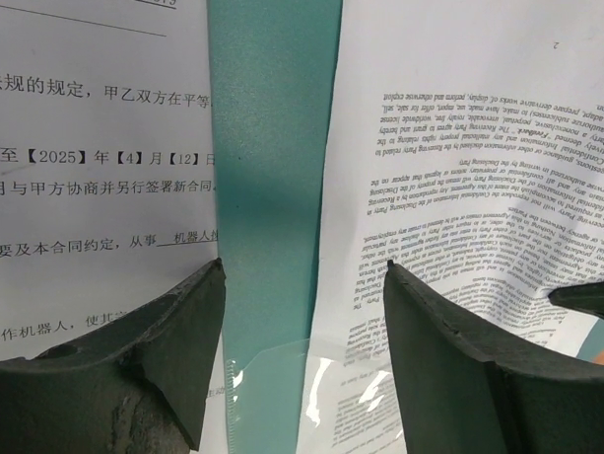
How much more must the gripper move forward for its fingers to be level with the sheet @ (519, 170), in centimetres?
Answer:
8.0cm.
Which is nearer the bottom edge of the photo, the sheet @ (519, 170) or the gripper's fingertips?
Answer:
The gripper's fingertips.
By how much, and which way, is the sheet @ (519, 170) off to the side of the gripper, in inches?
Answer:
Right by 4.4in.
